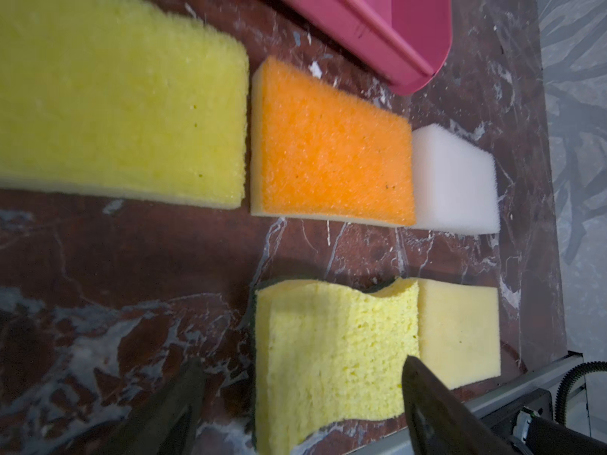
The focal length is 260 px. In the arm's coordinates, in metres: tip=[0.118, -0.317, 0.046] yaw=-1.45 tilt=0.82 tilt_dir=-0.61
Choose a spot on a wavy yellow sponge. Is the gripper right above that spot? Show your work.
Wavy yellow sponge: at (331, 327)
Going straight down, the gripper lands at: (279, 357)
Gap right in the image: about 0.028 m
Gap up in the image: about 0.008 m
Image right, in the arm's axes = (cos(yaw), sin(yaw)) = (cos(-1.45), sin(-1.45)) = (0.121, -0.993)
Image up, in the arm's axes = (-sin(yaw), cos(yaw)) = (0.993, 0.121)
Move = gap right * image right + gap up * image up = 0.028 * (0.121, -0.993) + 0.008 * (0.993, 0.121) = (0.011, -0.027) m
Goal = tip + move = (0.118, -0.317) + (0.011, -0.027) = (0.129, -0.344) m
Length of the move = sqrt(0.011^2 + (-0.027)^2) = 0.029 m
Lined up (within 0.02 m)? 0.029 >= 0.02, so no
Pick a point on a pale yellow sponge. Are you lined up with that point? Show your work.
Pale yellow sponge: at (458, 331)
Going straight down, the gripper lands at: (279, 357)
Gap right in the image: about 0.152 m
Gap up in the image: about -0.013 m (measured in the arm's xy plane; from this camera angle, the point appears above the landing spot)
Image right, in the arm's axes = (cos(yaw), sin(yaw)) = (cos(-1.45), sin(-1.45)) = (0.121, -0.993)
Image up, in the arm's axes = (-sin(yaw), cos(yaw)) = (0.993, 0.121)
Move = gap right * image right + gap up * image up = 0.152 * (0.121, -0.993) + (-0.013) * (0.993, 0.121) = (0.005, -0.153) m
Goal = tip + move = (0.118, -0.317) + (0.005, -0.153) = (0.123, -0.470) m
Length of the move = sqrt(0.005^2 + (-0.153)^2) = 0.153 m
Lined up (within 0.02 m)? 0.153 >= 0.02, so no
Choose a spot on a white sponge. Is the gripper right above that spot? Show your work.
White sponge: at (454, 181)
Going straight down, the gripper lands at: (279, 357)
Gap right in the image: about 0.151 m
Gap up in the image: about 0.092 m
Image right, in the arm's axes = (cos(yaw), sin(yaw)) = (cos(-1.45), sin(-1.45)) = (0.121, -0.993)
Image up, in the arm's axes = (-sin(yaw), cos(yaw)) = (0.993, 0.121)
Move = gap right * image right + gap up * image up = 0.151 * (0.121, -0.993) + 0.092 * (0.993, 0.121) = (0.110, -0.139) m
Goal = tip + move = (0.118, -0.317) + (0.110, -0.139) = (0.228, -0.456) m
Length of the move = sqrt(0.110^2 + (-0.139)^2) = 0.177 m
Lined up (within 0.02 m)? 0.177 >= 0.02, so no
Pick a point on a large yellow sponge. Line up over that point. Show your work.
Large yellow sponge: at (95, 99)
Going straight down, the gripper lands at: (279, 357)
Gap right in the image: about -0.067 m
Gap up in the image: about 0.089 m
Image right, in the arm's axes = (cos(yaw), sin(yaw)) = (cos(-1.45), sin(-1.45)) = (0.121, -0.993)
Image up, in the arm's axes = (-sin(yaw), cos(yaw)) = (0.993, 0.121)
Move = gap right * image right + gap up * image up = -0.067 * (0.121, -0.993) + 0.089 * (0.993, 0.121) = (0.080, 0.077) m
Goal = tip + move = (0.118, -0.317) + (0.080, 0.077) = (0.198, -0.240) m
Length of the move = sqrt(0.080^2 + 0.077^2) = 0.111 m
Lined up to begin with (within 0.02 m)? 0.111 >= 0.02, so no
